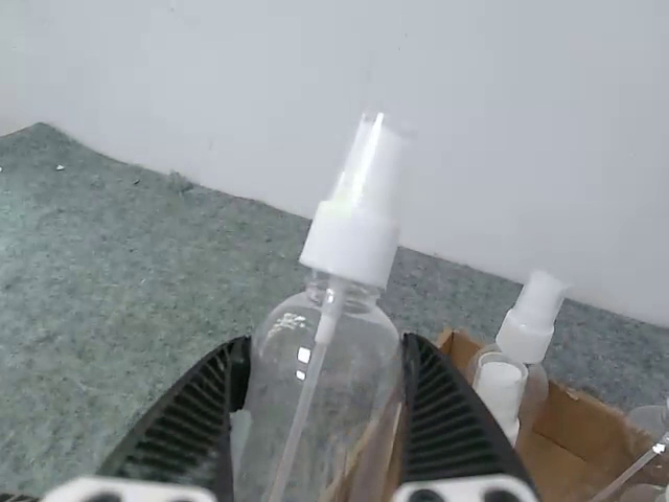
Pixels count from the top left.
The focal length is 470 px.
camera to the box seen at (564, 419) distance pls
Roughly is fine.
About 304 mm from the camera.
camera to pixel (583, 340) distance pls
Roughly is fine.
About 395 mm from the camera.
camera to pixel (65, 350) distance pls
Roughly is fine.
About 361 mm from the camera.
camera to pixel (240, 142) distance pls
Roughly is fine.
About 503 mm from the camera.
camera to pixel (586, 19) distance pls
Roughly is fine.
About 316 mm from the camera.
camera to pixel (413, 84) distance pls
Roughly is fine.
About 390 mm from the camera.
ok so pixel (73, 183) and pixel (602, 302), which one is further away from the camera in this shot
That would be pixel (73, 183).
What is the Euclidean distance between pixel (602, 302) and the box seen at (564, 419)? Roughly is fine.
Somewhere around 162 mm.
